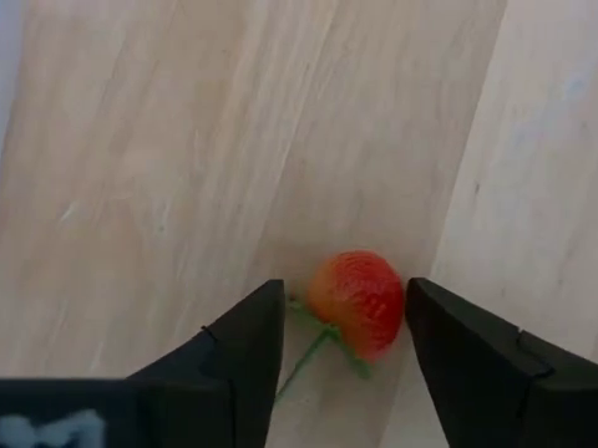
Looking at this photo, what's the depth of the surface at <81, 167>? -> Looking through the camera, the surface at <81, 167> is about 4.7 inches away.
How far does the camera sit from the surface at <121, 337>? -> The z-distance from the camera to the surface at <121, 337> is 4.5 inches.
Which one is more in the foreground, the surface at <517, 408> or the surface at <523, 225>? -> The surface at <517, 408> and the surface at <523, 225> differ in depth, and the closer of them is the surface at <517, 408>.
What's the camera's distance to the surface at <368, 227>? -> The surface at <368, 227> appears at a camera distance of 4.4 inches.
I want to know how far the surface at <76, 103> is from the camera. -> The scene depth at the surface at <76, 103> is 4.8 inches.
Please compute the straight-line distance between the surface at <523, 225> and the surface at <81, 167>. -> Straight-line distance, the surface at <523, 225> to the surface at <81, 167>: 5.0 inches.
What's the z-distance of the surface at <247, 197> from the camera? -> From the lens, the surface at <247, 197> is about 4.6 inches away.
